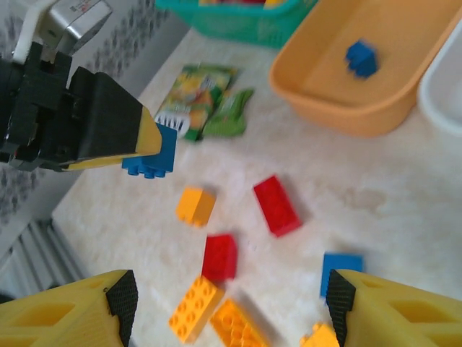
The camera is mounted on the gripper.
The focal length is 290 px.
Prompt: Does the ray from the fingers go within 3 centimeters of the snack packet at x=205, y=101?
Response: No.

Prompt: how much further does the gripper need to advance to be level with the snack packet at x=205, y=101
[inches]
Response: About 15.5 inches.

